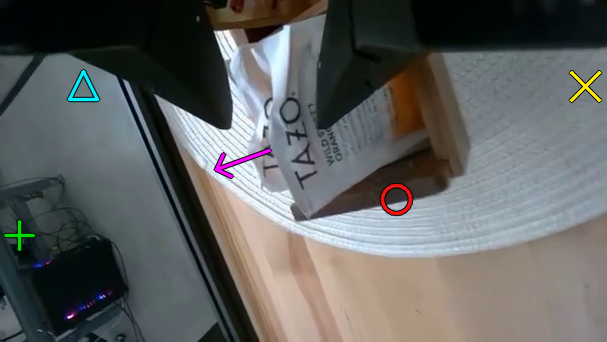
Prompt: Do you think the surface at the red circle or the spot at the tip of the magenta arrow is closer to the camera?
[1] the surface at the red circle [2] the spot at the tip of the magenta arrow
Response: [1] the surface at the red circle

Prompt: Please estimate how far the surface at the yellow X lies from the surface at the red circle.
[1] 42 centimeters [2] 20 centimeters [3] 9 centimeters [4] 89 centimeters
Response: [3] 9 centimeters

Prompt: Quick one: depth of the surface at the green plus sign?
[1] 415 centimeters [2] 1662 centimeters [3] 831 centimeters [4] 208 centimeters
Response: [4] 208 centimeters

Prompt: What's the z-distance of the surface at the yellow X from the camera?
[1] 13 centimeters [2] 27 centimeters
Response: [1] 13 centimeters

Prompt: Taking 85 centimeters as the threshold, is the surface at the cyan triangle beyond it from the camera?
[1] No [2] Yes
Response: [2] Yes

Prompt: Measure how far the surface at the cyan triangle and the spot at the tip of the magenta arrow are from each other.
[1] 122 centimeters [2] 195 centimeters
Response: [2] 195 centimeters

